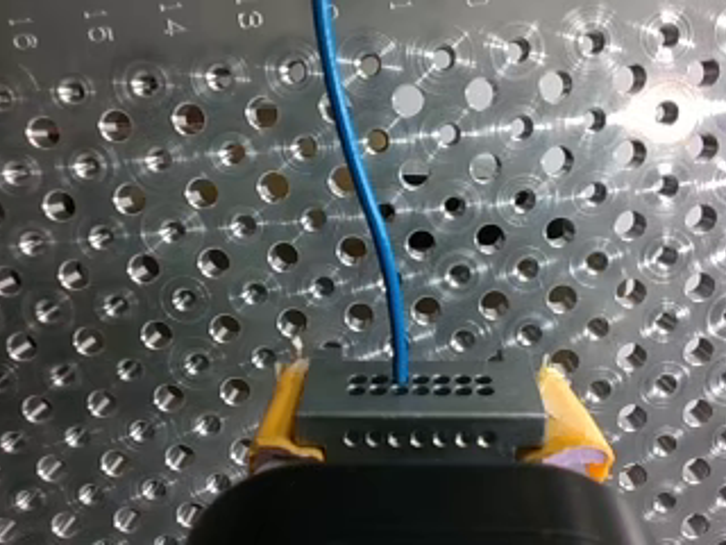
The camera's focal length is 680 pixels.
Operator: What is the direct line distance between the point at (631, 423) and the dark grey connector near (420, 403)?
Robot: Around 5.1 inches
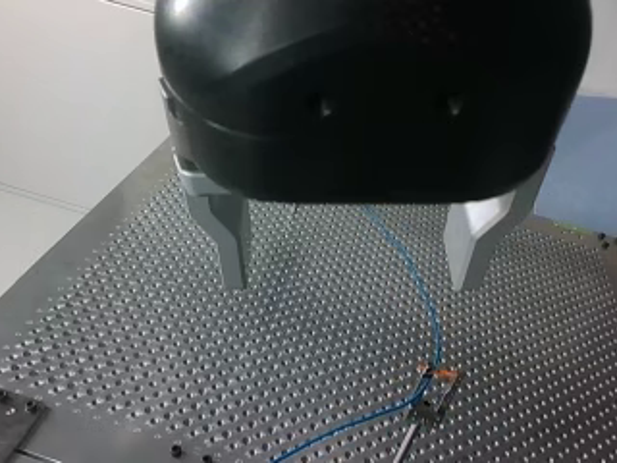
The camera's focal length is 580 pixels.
Operator: What is the direct line distance between the point at (616, 78) and the small clip near (432, 379)?
Robot: Around 46.6 inches
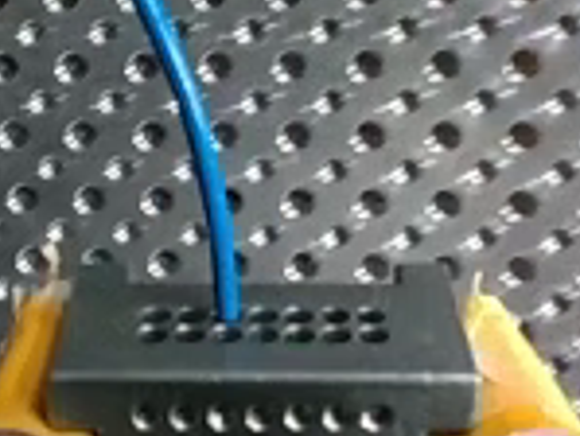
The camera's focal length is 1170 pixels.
Operator: What is the direct line distance between the point at (441, 87) and the grey connector near (262, 356)?
Robot: Around 7.9 inches
